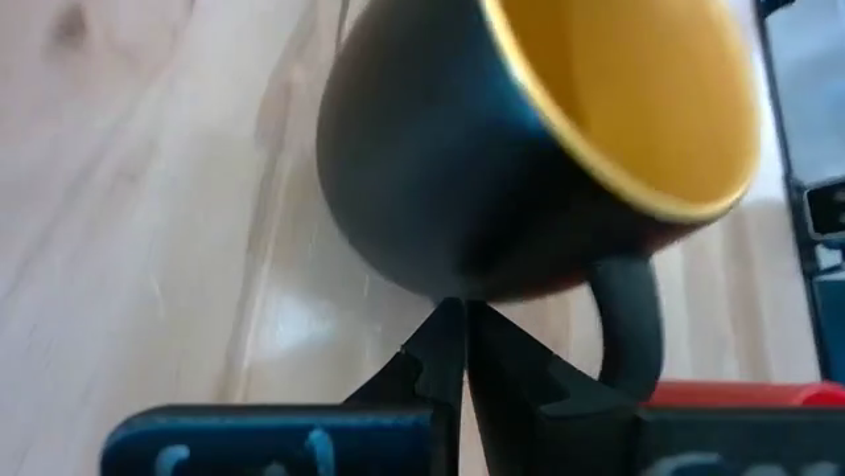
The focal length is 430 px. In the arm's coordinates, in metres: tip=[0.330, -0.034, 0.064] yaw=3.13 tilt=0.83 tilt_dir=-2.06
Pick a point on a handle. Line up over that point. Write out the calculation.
Handle: at (633, 324)
Going straight down, the gripper lands at: (381, 345)
Gap right in the image ≈ 0.017 m
Gap up in the image ≈ -0.006 m (as if seen from straight overhead; perspective puts the point's pixel above the landing spot)
Image right, in the arm's axes = (cos(yaw), sin(yaw)) = (cos(3.13), sin(3.13)) = (-1.000, 0.012)
Image up, in the arm's axes = (-sin(yaw), cos(yaw)) = (-0.012, -1.000)
Move = gap right * image right + gap up * image up = 0.017 * (-1.000, 0.012) + (-0.006) * (-0.012, -1.000) = (-0.017, 0.006) m
Goal = tip + move = (0.330, -0.034) + (-0.017, 0.006) = (0.313, -0.028) m
Distance to move = sqrt((-0.017)^2 + 0.006^2) = 0.018 m
Lined up to begin with (within 0.02 m)? 0.018 < 0.02, so yes
